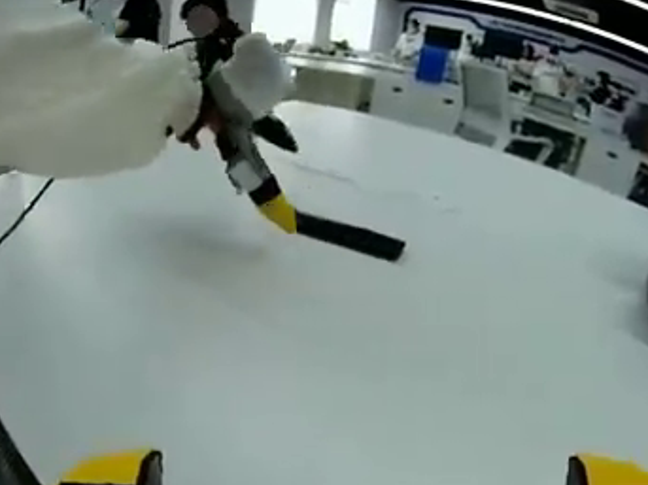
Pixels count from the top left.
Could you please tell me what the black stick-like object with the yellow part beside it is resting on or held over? It is at the surface of the white table.
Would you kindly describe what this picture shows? A wrist-camera view shows a large pale tabletop with a white-covered arm and a gripper near a dark bar, and an office with desks and a chair in the background.
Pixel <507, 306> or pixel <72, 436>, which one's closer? pixel <72, 436>
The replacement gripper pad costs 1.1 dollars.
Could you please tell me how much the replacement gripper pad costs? 1.1 dollars
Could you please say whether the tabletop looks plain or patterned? The tabletop looks mostly plain and smooth, with a few faint marks.
